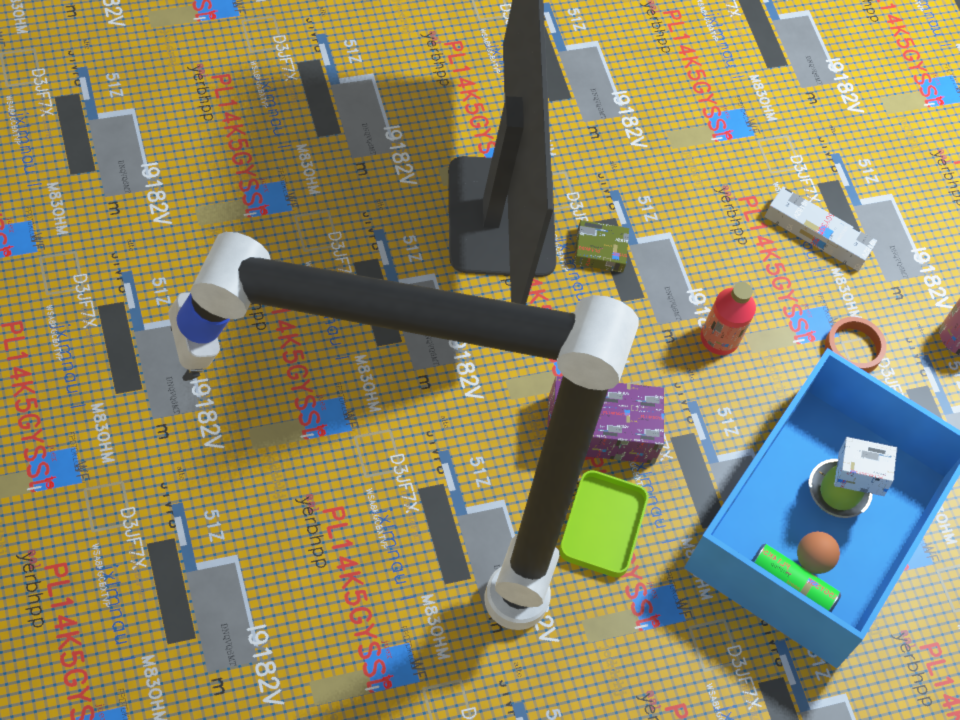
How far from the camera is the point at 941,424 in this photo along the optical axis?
8.701 feet

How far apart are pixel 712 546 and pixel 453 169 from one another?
777 mm

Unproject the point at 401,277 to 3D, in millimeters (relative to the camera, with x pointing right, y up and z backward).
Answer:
(-123, 129, -2799)

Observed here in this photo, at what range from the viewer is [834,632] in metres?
2.50

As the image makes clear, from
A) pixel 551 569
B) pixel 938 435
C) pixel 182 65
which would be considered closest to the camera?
pixel 551 569

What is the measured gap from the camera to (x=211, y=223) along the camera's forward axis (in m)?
2.80

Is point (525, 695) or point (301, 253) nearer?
point (525, 695)

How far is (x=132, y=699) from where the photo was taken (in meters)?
2.42

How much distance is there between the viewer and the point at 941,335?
286.0 cm

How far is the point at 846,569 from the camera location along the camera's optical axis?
2.65 m

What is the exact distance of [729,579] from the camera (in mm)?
2564

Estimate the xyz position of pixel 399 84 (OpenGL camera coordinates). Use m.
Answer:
(-0.134, 0.458, -2.980)

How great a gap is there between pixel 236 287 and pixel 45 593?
2.209 ft

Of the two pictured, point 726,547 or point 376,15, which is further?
point 376,15

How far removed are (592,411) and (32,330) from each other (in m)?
1.04

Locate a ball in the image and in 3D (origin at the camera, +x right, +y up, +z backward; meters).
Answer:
(818,552), at (0.485, -0.276, -2.572)

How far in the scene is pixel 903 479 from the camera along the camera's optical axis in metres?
2.73

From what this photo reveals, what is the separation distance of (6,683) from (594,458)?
90.1 cm
